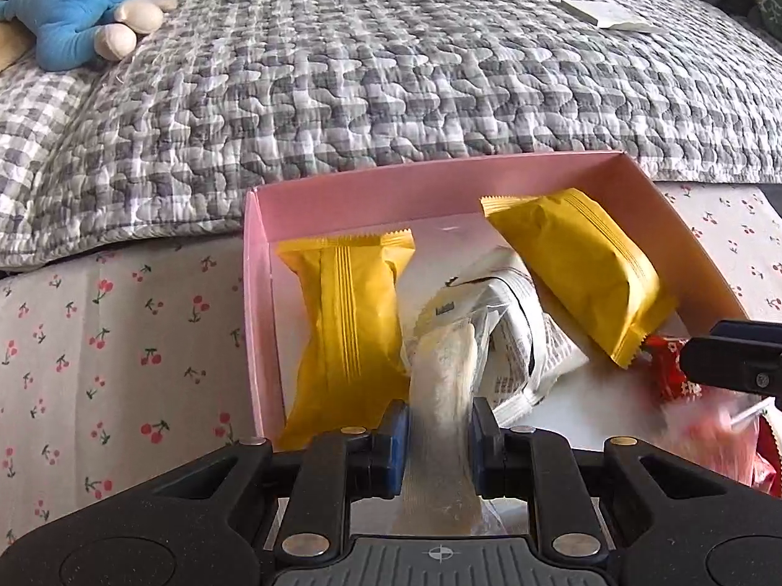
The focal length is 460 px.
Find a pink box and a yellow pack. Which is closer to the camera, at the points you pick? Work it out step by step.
Pink box: pixel (343, 201), depth: about 26.8 cm
Yellow pack: pixel (564, 235), depth: about 24.2 cm
Compare the depths: 24.2 < 26.8
Answer: yellow pack
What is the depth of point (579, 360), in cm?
23.4
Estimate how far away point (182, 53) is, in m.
0.32
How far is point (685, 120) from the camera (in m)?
0.34
